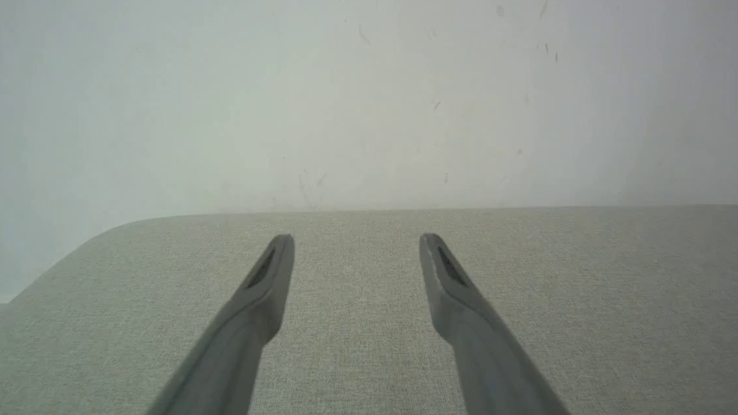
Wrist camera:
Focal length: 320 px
[INFO] the surface at column 154, row 12 compared to the surface at column 153, row 273, nearer: the surface at column 153, row 273
[INFO] the surface at column 645, row 294 vs the surface at column 160, row 42 nearer camera: the surface at column 645, row 294
[INFO] farther item, the surface at column 412, row 410 vs the surface at column 34, row 29: the surface at column 34, row 29
[INFO] the surface at column 149, row 25 depth: 45 cm
[INFO] Distance (the surface at column 149, row 25, the surface at column 154, row 12): 2 cm
